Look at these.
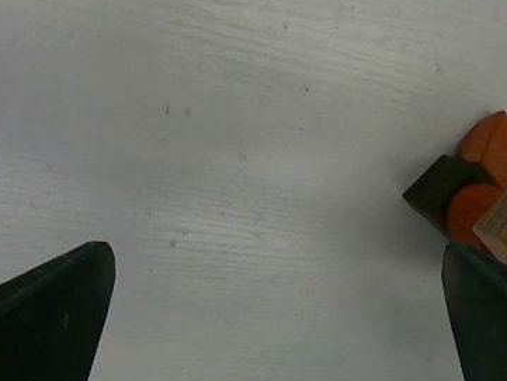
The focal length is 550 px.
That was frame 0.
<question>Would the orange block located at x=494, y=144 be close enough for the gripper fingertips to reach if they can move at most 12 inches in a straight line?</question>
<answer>yep</answer>
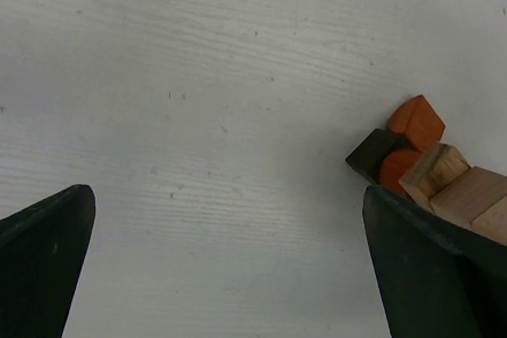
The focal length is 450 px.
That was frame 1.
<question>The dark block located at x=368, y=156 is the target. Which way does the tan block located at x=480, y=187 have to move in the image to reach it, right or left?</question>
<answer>left</answer>
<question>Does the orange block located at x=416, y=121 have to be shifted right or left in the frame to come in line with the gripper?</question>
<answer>left</answer>
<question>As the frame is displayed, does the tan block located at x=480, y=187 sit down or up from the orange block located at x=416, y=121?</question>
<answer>down</answer>
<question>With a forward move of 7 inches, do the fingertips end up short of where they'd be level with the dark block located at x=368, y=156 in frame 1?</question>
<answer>nope</answer>
